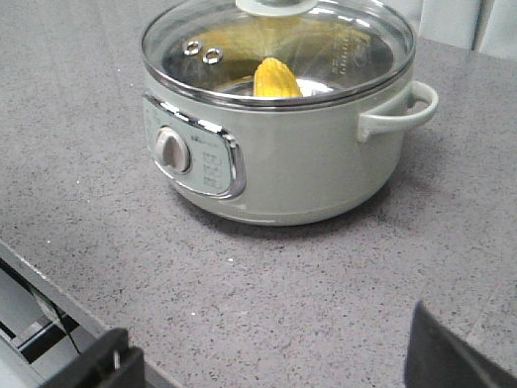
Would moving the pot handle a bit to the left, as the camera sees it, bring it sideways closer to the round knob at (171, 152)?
Yes
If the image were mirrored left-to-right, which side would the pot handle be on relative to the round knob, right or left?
Left
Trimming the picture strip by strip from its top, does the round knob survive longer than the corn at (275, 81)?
Yes
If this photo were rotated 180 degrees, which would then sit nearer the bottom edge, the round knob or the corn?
The corn
